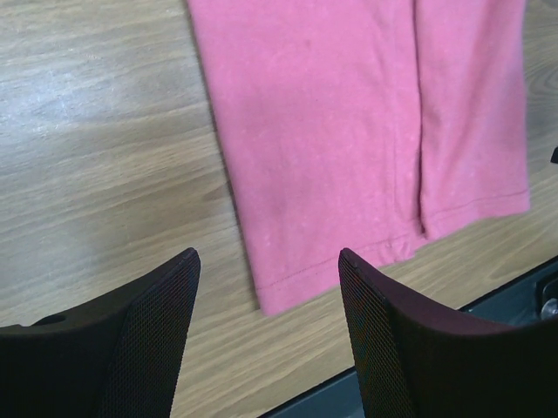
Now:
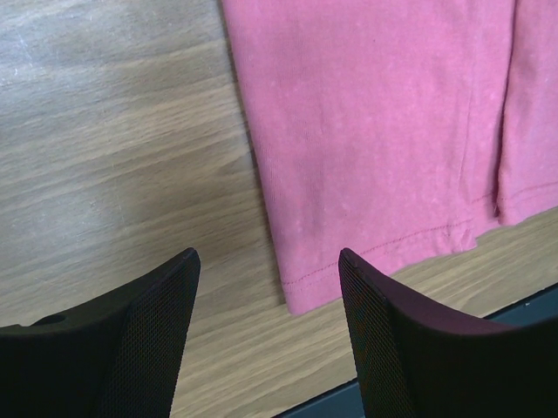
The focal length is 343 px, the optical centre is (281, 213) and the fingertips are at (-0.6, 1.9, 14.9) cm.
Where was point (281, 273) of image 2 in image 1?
[255, 280]
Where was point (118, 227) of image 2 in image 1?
[124, 242]
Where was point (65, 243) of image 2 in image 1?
[81, 256]
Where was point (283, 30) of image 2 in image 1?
[249, 94]
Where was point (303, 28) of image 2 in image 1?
[264, 92]
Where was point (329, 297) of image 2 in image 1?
[295, 301]
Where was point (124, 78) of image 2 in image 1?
[134, 129]
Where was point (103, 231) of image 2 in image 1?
[112, 245]
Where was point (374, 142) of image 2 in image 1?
[323, 174]
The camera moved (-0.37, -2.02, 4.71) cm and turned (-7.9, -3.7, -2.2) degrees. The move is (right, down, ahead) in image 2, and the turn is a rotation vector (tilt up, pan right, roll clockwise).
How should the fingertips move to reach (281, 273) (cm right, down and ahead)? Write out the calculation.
Same point in image 1: (255, 280)
Lens distortion: small
With the camera's turn undone = (255, 280) rotated by (7.9, 3.7, 2.2) degrees = (276, 231)
Disparity in y = 231 - 273 = -42 px
Pixels from centre = 231 - 213 = 18 px
Depth = (focal length * move down - pixels from centre * move ahead) / disparity = (343 * (-2.02) - 18 * 4.71) / (-42) = (-692.86 - 84.78) / (-42) = -777.64 / (-42) = 18.5 cm
Right of the camera = (x - centre x) * depth / focal length = (281 - 281) * 18.5 / 343 = 0.0 cm
Down from the camera = (y - centre y) * depth / focal length = (273 - 213) * 18.5 / 343 = 3.2 cm
Offset = (right, down, depth) - fingertips = (0.0, 3.2, 18.5) - (-0.6, 1.9, 14.9) = (0.6, 1.3, 3.6) cm
Would the fingertips close on that exact spot? no
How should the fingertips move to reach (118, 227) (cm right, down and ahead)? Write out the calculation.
Same point in image 1: (124, 242)
Lens distortion: small
With the camera's turn undone = (124, 242) rotated by (7.9, 3.7, 2.2) degrees = (150, 189)
Disparity in y = 189 - 227 = -38 px
Pixels from centre = 189 - 213 = -24 px
Depth = (focal length * move down - pixels from centre * move ahead) / disparity = (343 * (-2.02) - (-24) * 4.71) / (-38) = (-692.86 - (-113.04)) / (-38) = -579.82 / (-38) = 15.3 cm
Right of the camera = (x - centre x) * depth / focal length = (118 - 281) * 15.3 / 343 = -7.3 cm
Down from the camera = (y - centre y) * depth / focal length = (227 - 213) * 15.3 / 343 = 0.6 cm
Offset = (right, down, depth) - fingertips = (-7.3, 0.6, 15.3) - (-0.6, 1.9, 14.9) = (-6.7, -1.3, 0.4) cm
Would the fingertips close on that exact spot? no
